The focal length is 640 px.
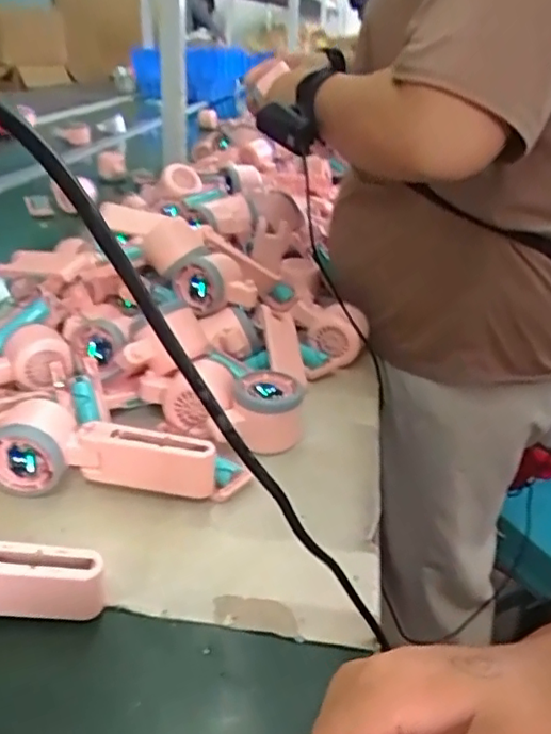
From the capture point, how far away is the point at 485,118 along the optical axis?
1.604ft

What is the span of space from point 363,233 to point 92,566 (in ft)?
1.55

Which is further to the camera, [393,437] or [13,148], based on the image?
[13,148]

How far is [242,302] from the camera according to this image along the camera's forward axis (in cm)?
64.7

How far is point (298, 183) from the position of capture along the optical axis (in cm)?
114.3

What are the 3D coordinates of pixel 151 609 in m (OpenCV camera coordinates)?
(-0.075, 0.148, 0.388)

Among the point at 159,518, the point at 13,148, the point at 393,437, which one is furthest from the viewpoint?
the point at 13,148

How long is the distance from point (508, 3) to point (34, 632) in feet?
1.72

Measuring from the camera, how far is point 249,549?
0.44m

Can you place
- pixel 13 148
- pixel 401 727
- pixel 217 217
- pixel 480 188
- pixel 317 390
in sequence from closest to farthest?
1. pixel 401 727
2. pixel 480 188
3. pixel 317 390
4. pixel 217 217
5. pixel 13 148

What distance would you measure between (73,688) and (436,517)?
49.9 cm

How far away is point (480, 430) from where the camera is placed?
0.71 m

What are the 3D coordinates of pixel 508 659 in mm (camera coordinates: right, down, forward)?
(83, 104, 227)

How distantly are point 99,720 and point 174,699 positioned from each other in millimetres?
40

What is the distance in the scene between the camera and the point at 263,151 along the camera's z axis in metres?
1.28

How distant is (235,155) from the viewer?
48.70 inches

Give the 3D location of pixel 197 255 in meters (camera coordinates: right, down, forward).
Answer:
(-0.080, -0.114, 0.661)

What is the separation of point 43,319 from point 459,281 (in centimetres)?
39.7

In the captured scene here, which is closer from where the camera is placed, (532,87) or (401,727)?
(401,727)

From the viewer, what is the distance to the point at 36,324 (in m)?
0.60

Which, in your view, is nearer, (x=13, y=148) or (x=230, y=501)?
(x=230, y=501)

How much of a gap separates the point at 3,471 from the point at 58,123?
200.0cm

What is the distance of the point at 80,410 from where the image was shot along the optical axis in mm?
512
